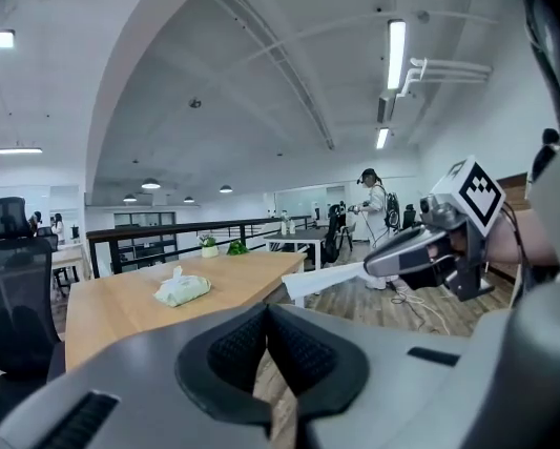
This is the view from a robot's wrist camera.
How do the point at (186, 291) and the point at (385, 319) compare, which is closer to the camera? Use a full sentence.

In the depth comparison of the point at (186, 291) and the point at (385, 319), the closer one is the point at (186, 291).

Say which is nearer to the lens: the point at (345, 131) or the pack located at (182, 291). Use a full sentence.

Of the point at (345, 131) and the pack located at (182, 291), the lower depth value goes to the pack located at (182, 291).

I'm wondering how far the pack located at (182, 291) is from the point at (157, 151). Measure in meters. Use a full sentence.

The distance separating the point at (157, 151) and the pack located at (182, 291) is roughly 5.29 metres.

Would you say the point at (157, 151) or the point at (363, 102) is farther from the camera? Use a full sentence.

In terms of distance to the camera, between the point at (157, 151) and the point at (363, 102) the larger belongs to the point at (157, 151).

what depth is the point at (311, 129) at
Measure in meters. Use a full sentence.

The point at (311, 129) has a depth from the camera of 4.26 metres.

